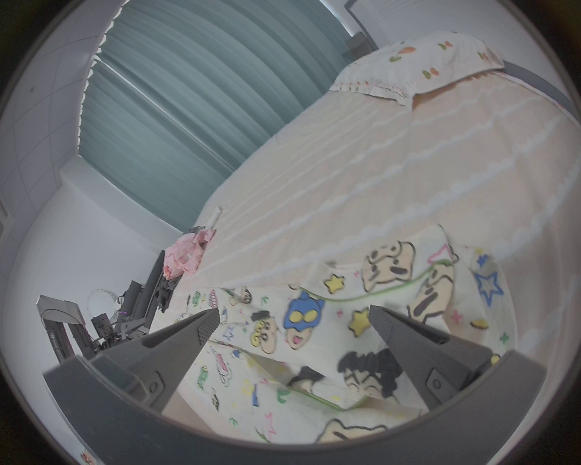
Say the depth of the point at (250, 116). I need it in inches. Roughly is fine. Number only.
47
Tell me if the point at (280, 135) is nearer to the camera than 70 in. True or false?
true
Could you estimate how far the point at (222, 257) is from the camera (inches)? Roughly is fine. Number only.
16
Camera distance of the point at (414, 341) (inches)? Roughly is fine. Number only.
2
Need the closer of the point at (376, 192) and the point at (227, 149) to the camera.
point at (376, 192)
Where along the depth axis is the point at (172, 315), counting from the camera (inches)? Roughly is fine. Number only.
20
